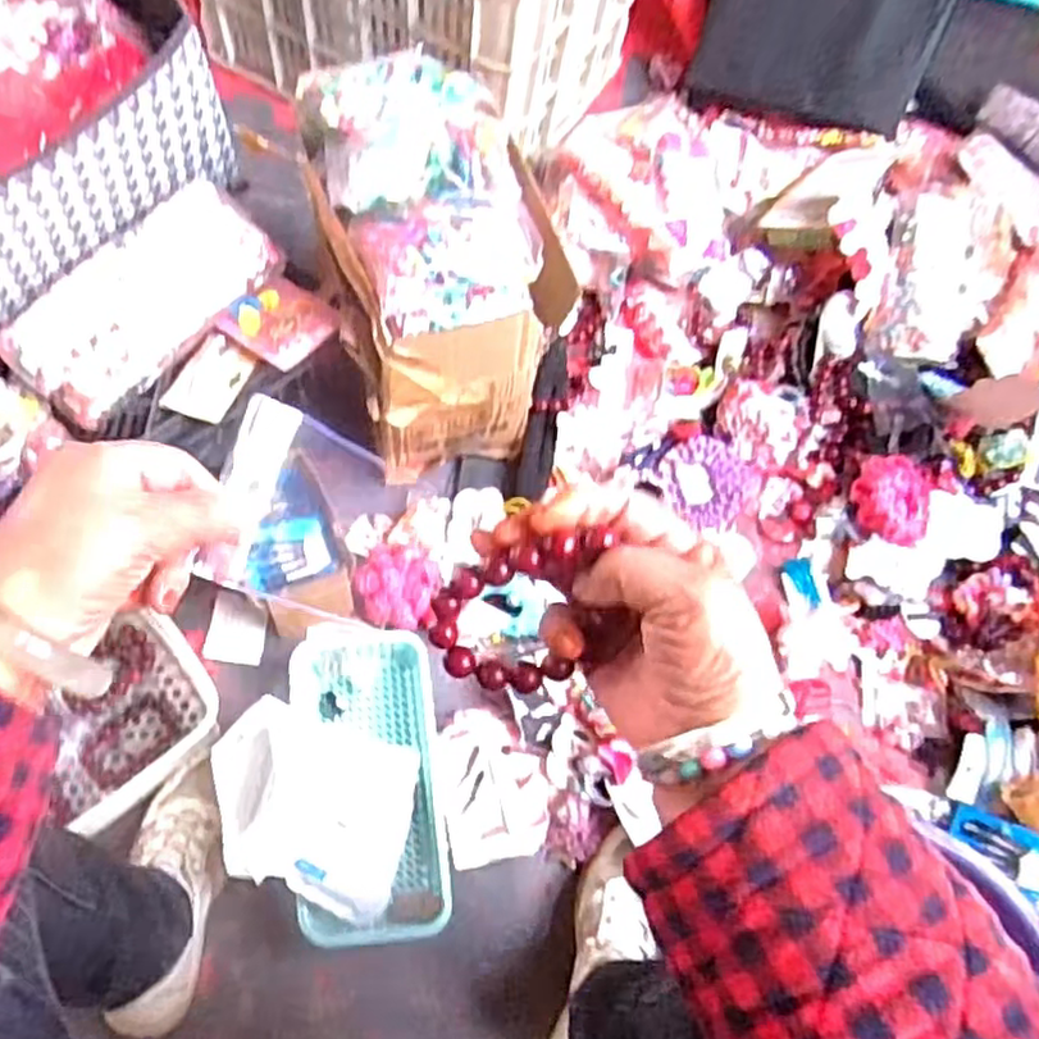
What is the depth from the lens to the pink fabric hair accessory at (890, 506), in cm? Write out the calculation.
Opposite edges: (896, 454), (897, 545)
Physical size across the view ≈ 9.4 cm
Size in pixels = sqrt((897 - 896)^2 + (545 - 454)^2) = 91 px
Focal length ≈ 840 px
Distance from the camera = focal length * physical size / size in pixels = 840 * 9.4 / 91 = 86.8 cm
